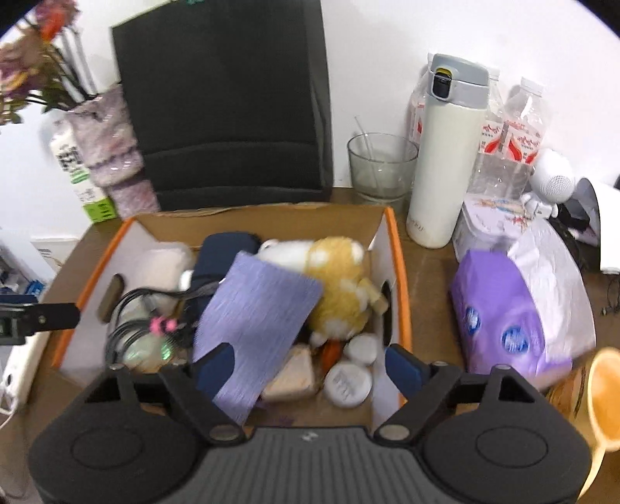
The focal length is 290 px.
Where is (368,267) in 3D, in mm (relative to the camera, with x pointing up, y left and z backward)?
(15, -64, -319)

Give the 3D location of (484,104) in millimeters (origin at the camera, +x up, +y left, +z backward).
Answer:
(165, -163, -197)

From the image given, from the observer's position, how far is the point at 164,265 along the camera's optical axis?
1.006 ft

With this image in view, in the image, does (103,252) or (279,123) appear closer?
(279,123)

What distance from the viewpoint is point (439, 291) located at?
0.997ft

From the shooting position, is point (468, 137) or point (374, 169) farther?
point (374, 169)

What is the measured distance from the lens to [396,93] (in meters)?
0.315

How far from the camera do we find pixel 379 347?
9.80 inches

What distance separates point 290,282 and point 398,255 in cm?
9.8

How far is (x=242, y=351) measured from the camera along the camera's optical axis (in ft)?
0.768

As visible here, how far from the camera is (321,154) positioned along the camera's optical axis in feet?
0.963

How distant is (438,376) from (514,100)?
394mm

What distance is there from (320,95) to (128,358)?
323 millimetres

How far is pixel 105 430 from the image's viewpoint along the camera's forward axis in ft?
0.153

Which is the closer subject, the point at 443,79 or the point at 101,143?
the point at 443,79

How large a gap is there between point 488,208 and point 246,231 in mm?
295

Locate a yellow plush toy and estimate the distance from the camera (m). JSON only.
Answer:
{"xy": [341, 290], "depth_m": 0.250}

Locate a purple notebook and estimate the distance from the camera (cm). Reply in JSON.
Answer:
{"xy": [256, 321], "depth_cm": 24.4}

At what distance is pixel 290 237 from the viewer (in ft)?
1.068
